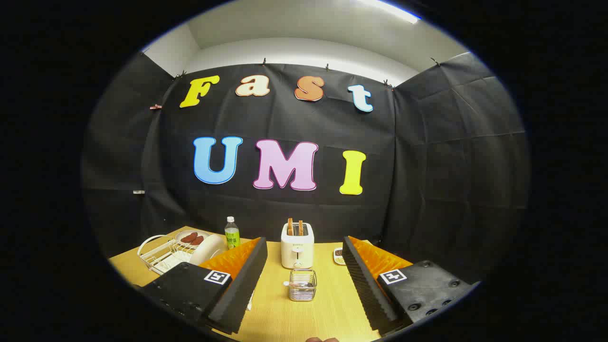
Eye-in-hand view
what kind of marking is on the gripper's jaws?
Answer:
black and white square markers
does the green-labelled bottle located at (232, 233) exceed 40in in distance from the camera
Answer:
No.
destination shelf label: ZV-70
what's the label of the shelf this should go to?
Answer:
it should go to the shelf labelled ZV-70.
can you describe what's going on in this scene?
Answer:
a two-jawed gripper is open over a wooden table, seen through a round fisheye view. there's a white toaster with what looks like bread in it, a small wire rack, a bottle and a whitish rack or tray with some dark reddish-brown things on it. behind the table, big colourful letters hang on a black curtain.
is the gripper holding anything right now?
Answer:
no, it looks open and empty
